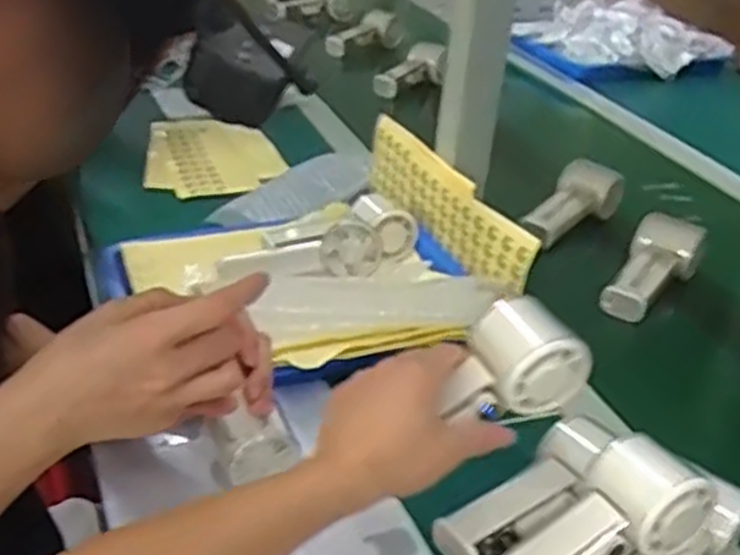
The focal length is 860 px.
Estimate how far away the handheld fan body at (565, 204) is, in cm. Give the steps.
Edges: (611, 168), (543, 249)
True size: about 11.9 cm
Apparent size = sqrt((611 - 543)^2 + (249 - 168)^2) = 106 px
Distance from the camera = focal length * true size / apparent size = 860 * 11.9 / 106 = 96.5 cm
